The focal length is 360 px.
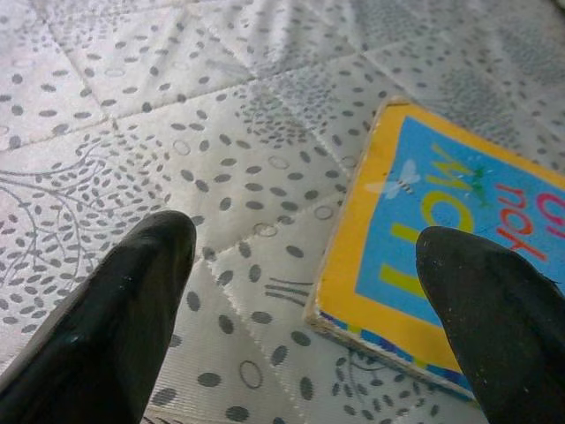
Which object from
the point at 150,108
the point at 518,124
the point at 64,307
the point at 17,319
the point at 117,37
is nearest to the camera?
the point at 64,307

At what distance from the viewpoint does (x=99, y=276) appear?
6.7cm

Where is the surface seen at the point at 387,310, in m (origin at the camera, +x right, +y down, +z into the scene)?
(0.048, 0.046, 0.168)

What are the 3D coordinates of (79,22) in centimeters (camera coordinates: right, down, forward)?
(-14.3, -13.2, 24.8)

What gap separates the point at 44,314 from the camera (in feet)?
0.478

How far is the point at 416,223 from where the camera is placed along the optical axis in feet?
0.654

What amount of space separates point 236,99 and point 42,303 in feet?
0.512

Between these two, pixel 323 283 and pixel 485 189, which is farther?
pixel 485 189

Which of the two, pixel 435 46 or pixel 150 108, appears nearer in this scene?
pixel 150 108

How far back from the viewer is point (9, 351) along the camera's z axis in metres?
0.137

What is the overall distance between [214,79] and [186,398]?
0.191 metres

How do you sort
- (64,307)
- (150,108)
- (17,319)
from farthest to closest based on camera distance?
(150,108) > (17,319) > (64,307)

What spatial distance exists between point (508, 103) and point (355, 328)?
24.7cm

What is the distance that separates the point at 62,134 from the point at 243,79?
116 millimetres

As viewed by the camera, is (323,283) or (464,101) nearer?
(323,283)

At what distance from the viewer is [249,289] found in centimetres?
16.7

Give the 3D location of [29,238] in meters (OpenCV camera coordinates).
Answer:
(-0.116, 0.012, 0.161)

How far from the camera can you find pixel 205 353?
0.488 feet

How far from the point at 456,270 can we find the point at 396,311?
3.73 inches

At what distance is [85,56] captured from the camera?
0.230 m

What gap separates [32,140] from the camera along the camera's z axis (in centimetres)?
18.9

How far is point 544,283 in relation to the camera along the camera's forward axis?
66mm

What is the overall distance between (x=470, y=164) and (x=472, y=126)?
1.95 inches
